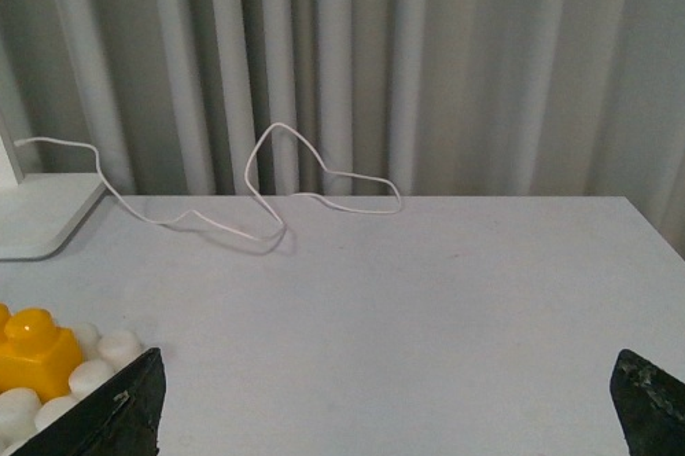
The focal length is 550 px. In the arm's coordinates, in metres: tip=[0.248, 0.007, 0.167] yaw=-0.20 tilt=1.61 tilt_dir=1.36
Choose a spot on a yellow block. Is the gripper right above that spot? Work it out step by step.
Yellow block: at (10, 350)
Spot straight below the gripper: below the picture
Gap right in the picture ≈ -0.199 m
Gap up in the picture ≈ 0.171 m
Picture right, in the arm's axes = (cos(yaw), sin(yaw)) = (cos(-0.20), sin(-0.20)) = (0.980, -0.199)
Picture up, in the arm's axes = (-sin(yaw), cos(yaw)) = (0.199, 0.980)
Move = gap right × picture right + gap up × picture up = -0.199 × (0.980, -0.199) + 0.171 × (0.199, 0.980) = (-0.161, 0.207) m
Goal = tip + move = (0.248, 0.007) + (-0.161, 0.207) = (0.087, 0.214) m
Distance to move = √((-0.161)² + 0.207²) = 0.262 m
Lined up (within 0.02 m)? 0.262 ≥ 0.02, so no
